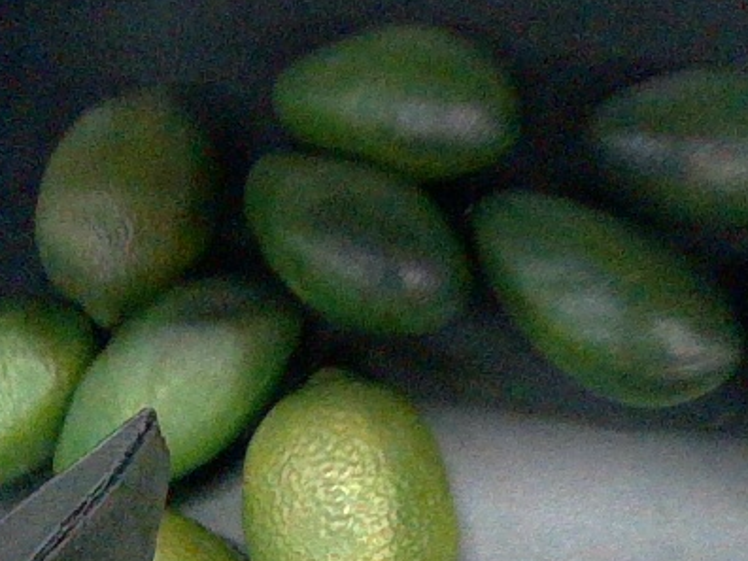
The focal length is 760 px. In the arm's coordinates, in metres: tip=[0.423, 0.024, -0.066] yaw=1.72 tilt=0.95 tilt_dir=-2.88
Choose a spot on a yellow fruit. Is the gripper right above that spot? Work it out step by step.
Yellow fruit: pixel (352, 535)
Going straight down, the gripper lands at: (492, 526)
Gap right in the picture ≈ -0.036 m
Gap up in the picture ≈ -0.006 m
Picture right, in the arm's axes = (cos(yaw), sin(yaw)) = (cos(1.72), sin(1.72)) = (-0.149, 0.989)
Picture up, in the arm's axes = (-sin(yaw), cos(yaw)) = (-0.989, -0.149)
Move = gap right × picture right + gap up × picture up = -0.036 × (-0.149, 0.989) + (-0.006) × (-0.989, -0.149) = (0.011, -0.035) m
New position = tip + move = (0.423, 0.024) + (0.011, -0.035) = (0.434, -0.011) m
Length of the move = √(0.011² + (-0.035)²) = 0.037 m
Lined up (within 0.02 m)? 0.037 ≥ 0.02, so no
